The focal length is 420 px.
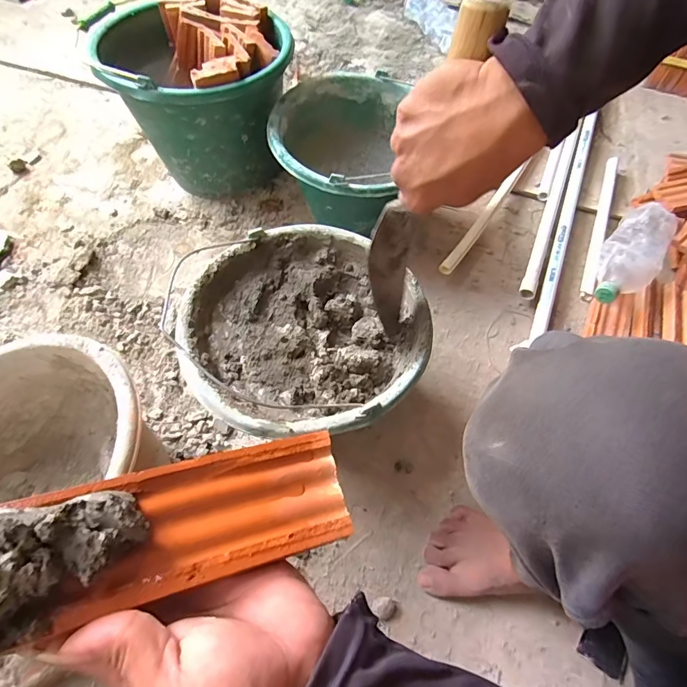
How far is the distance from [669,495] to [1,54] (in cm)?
144.7

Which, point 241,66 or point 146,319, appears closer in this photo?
point 241,66

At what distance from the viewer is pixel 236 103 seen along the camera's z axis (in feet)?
1.988

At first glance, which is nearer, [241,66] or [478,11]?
[478,11]

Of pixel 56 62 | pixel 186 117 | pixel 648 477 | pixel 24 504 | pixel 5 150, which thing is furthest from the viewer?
pixel 56 62

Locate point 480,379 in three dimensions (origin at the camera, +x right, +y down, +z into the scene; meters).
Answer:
(0.208, 0.054, 0.624)

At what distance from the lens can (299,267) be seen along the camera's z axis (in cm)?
52.8

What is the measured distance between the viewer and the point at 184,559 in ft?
0.712

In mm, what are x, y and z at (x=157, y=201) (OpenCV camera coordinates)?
(-347, -266, 775)

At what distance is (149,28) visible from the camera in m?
0.694

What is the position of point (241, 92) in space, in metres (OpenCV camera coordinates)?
(-0.145, -0.359, 0.584)

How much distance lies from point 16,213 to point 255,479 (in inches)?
31.21

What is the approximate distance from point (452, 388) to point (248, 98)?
0.528 meters

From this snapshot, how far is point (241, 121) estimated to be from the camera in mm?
639

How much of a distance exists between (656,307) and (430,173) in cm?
57.7

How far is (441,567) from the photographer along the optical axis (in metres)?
0.493

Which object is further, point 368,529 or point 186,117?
point 186,117

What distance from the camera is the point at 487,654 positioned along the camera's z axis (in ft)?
1.558

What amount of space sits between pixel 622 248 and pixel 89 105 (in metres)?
1.084

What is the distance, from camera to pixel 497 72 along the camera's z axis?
0.771 feet

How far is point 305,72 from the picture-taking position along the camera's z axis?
99.7 centimetres

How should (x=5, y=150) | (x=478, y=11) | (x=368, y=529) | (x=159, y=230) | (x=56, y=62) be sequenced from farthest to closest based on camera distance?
(x=56, y=62) → (x=5, y=150) → (x=159, y=230) → (x=368, y=529) → (x=478, y=11)

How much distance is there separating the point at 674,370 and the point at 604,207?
2.521 feet
